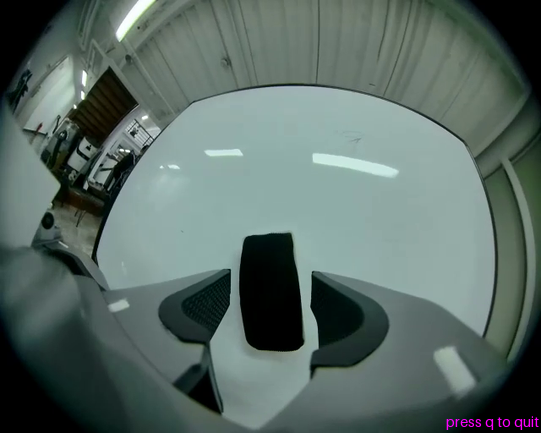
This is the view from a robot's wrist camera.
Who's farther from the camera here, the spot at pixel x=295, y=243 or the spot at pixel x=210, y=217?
spot at pixel x=210, y=217
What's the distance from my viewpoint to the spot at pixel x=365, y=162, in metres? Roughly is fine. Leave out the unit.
0.16
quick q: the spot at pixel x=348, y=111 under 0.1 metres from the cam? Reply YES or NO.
NO
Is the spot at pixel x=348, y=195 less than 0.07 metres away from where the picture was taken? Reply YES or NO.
NO
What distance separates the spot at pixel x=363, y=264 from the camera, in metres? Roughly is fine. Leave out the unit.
0.12
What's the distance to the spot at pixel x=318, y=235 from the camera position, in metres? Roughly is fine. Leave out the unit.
0.14
